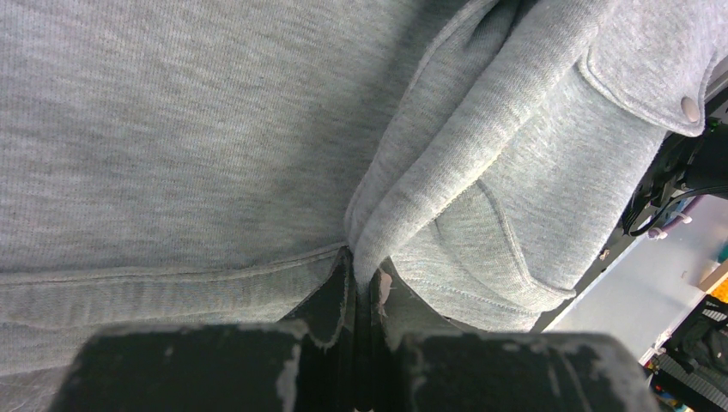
Give an estimate of the distance between pixel (213, 20) and the fabric at (371, 254). Report lengths in cm. Just the number.

8.4

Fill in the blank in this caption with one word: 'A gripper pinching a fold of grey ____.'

Fabric

pixel (139, 178) further than 5 centimeters from cam
Answer yes or no.

yes

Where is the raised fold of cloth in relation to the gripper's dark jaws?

The raised fold is between the gripper's dark jaws.

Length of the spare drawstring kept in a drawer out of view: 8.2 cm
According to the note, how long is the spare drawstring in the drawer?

The spare drawstring is 8.2 cm long.

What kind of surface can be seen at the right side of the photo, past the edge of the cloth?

There is a smooth, pale grey surface there.

